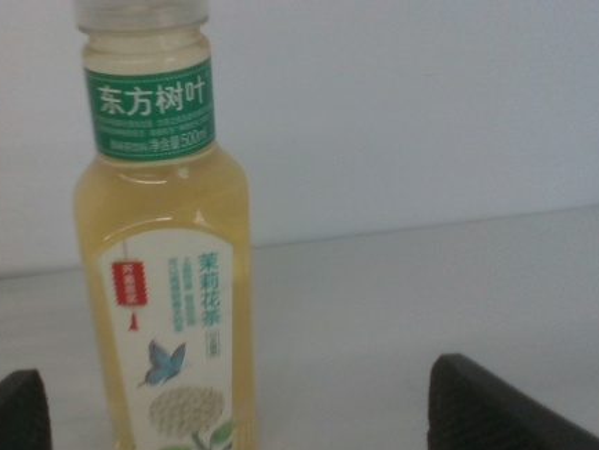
lateral correction for the bottle at column 162, row 211 = Left
the bottle at column 162, row 211 camera depth = 20 cm
